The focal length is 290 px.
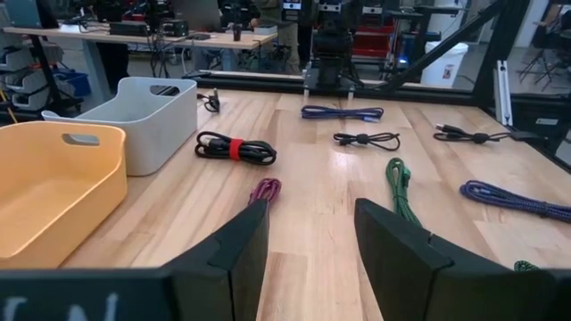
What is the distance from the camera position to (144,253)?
274 millimetres

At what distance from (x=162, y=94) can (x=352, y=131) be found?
1.165 feet

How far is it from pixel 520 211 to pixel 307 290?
0.295m

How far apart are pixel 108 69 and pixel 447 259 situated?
11.052ft

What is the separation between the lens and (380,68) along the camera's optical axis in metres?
3.915

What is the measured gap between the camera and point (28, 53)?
230.6 centimetres

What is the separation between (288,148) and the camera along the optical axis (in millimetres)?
471

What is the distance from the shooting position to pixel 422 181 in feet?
1.321

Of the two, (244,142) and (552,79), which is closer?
(244,142)

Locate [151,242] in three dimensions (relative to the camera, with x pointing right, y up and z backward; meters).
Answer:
(-0.136, -0.080, -0.286)

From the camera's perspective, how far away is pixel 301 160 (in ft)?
1.438

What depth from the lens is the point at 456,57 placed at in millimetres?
3380

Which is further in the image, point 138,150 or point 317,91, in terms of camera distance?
point 317,91

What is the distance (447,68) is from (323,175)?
12.296ft

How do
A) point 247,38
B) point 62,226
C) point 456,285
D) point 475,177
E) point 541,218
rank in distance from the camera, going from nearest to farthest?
point 456,285, point 62,226, point 541,218, point 475,177, point 247,38

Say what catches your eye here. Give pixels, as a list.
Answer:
- maroon cable (265, 189)

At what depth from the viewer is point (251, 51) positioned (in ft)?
5.976

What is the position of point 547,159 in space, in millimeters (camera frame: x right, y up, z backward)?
(434, 6, -477)
